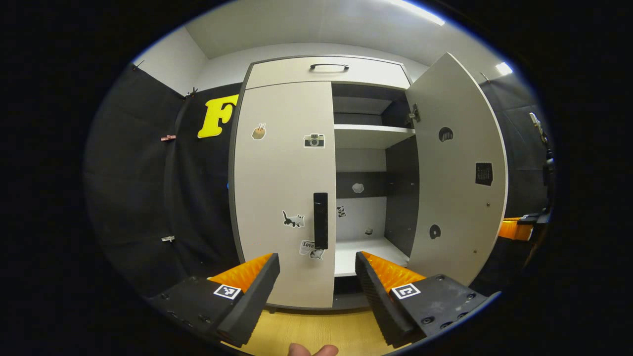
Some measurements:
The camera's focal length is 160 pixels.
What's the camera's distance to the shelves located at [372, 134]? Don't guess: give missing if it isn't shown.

The distance from the camera to the shelves located at [372, 134] is 43.7cm.

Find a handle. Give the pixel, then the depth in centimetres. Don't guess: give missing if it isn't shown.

[320, 221], 32.7cm

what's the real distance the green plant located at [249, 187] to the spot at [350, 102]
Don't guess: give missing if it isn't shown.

missing

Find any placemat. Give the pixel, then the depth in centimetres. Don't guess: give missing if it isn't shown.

missing

